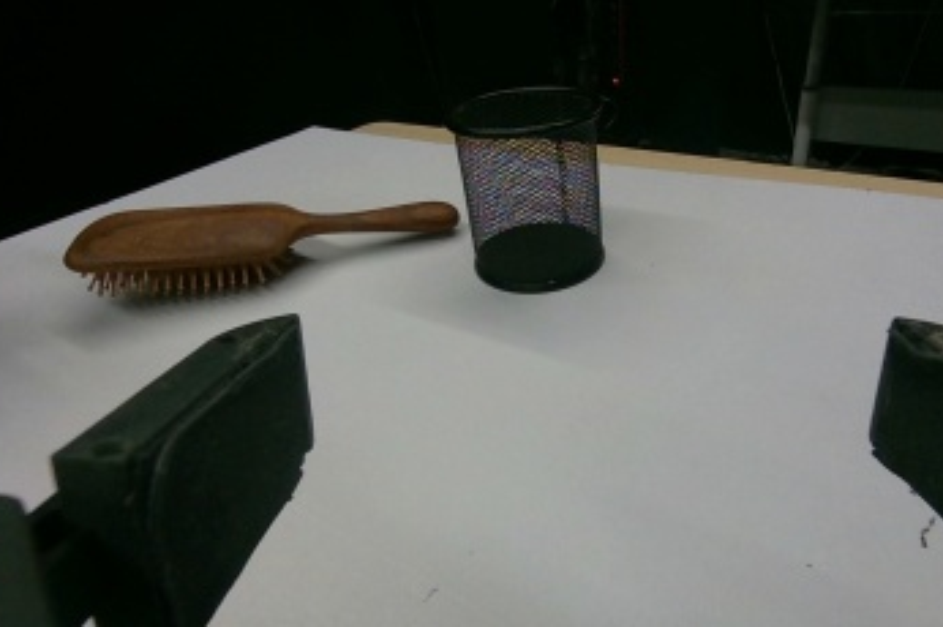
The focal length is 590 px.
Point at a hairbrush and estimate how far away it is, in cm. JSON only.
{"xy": [219, 243], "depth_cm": 36.2}
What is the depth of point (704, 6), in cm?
181.8
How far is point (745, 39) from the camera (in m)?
1.802
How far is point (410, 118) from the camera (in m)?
1.718
